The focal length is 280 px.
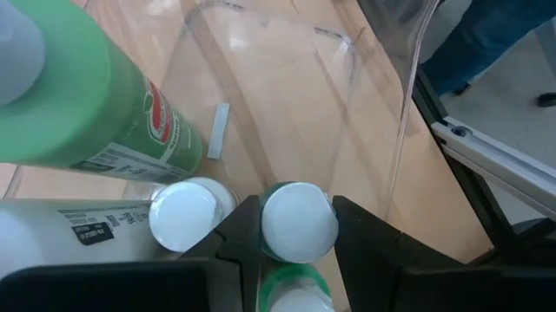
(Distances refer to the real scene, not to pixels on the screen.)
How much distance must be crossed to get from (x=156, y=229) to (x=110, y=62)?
0.060 metres

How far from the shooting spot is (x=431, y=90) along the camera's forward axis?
23.4 cm

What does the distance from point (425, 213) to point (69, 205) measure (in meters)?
0.227

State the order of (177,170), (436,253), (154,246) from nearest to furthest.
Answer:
(436,253)
(154,246)
(177,170)

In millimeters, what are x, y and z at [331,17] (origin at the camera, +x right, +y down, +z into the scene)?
(44, -121, 239)

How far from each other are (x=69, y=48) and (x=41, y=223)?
0.048 metres

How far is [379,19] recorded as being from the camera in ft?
0.792

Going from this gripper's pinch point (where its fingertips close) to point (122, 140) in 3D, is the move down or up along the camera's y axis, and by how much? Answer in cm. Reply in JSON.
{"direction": "up", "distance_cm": 2.5}

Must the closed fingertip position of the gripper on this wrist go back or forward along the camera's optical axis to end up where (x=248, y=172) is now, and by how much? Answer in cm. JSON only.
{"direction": "forward", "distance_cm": 10.6}

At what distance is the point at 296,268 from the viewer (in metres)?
0.136

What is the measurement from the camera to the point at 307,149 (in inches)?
8.71

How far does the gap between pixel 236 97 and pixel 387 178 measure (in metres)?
0.136

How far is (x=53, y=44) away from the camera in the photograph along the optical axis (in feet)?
0.234

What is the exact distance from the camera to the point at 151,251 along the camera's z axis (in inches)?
4.53

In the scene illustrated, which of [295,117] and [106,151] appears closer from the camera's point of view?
[106,151]

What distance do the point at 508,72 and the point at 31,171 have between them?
1.477 m

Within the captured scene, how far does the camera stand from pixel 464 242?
22.0 centimetres

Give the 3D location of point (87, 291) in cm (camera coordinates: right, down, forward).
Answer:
(-2.4, 1.7, 3.5)

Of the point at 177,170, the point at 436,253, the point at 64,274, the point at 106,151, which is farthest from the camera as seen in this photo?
the point at 177,170

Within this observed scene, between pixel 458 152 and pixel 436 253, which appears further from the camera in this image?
pixel 458 152

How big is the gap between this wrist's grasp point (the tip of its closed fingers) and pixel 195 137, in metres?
0.109

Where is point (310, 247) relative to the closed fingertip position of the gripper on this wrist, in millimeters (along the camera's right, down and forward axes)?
(0, 10, -17)

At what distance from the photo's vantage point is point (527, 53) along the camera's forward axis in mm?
1134

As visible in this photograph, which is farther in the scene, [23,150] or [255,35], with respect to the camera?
[255,35]

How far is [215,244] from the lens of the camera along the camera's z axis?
6.6cm

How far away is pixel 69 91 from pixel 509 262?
0.899 ft

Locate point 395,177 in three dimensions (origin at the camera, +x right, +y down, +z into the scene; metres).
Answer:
(0.092, 0.015, 0.223)
